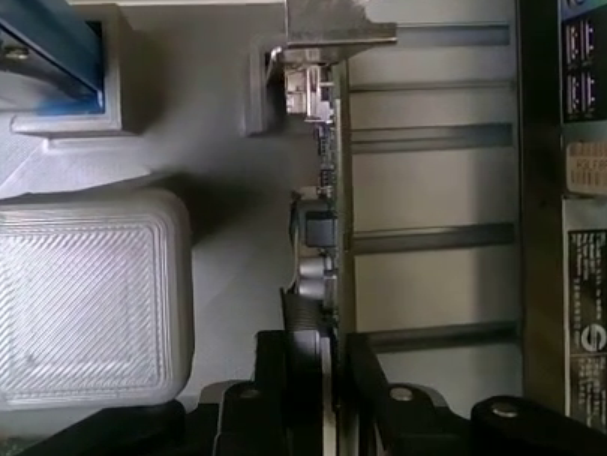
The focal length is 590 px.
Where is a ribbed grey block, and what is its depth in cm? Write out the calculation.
Position in the image: (83, 297)
Opposite edges: (79, 195), (86, 404)
Span in the image = √((86 − 79)² + (404 − 195)²) = 209 px
Physical span ≈ 2.8 cm
Distance = focal length × physical span / span in the image = 590 × 2.8 / 209 = 7.9 cm
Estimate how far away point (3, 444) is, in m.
0.209
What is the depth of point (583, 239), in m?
0.218
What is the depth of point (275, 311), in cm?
21.7
